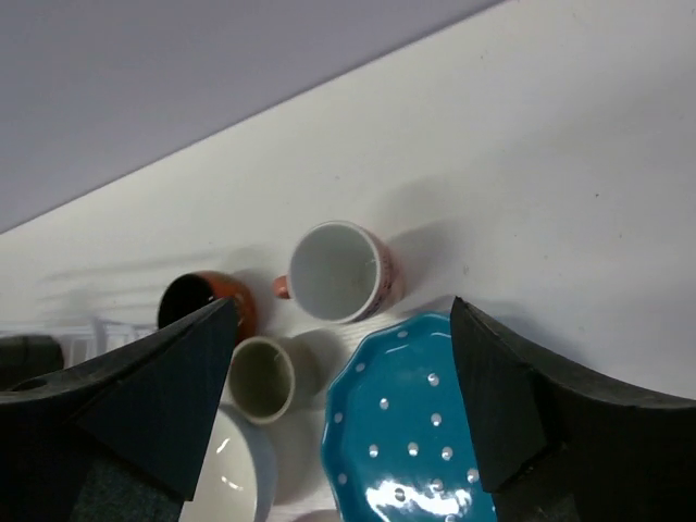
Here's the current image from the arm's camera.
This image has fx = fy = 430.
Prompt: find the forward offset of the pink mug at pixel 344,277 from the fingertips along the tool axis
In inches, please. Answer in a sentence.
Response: The forward offset of the pink mug at pixel 344,277 from the gripper's fingertips along the tool axis is 5 inches.

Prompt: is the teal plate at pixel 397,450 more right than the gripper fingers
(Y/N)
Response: Y

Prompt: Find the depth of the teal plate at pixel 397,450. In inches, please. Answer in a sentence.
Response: The distance from the camera to the teal plate at pixel 397,450 is 13 inches.

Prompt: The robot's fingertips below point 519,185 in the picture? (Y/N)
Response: Y.

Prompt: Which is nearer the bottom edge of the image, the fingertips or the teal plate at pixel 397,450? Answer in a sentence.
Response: The teal plate at pixel 397,450 is closer to the bottom edge than the fingertips.

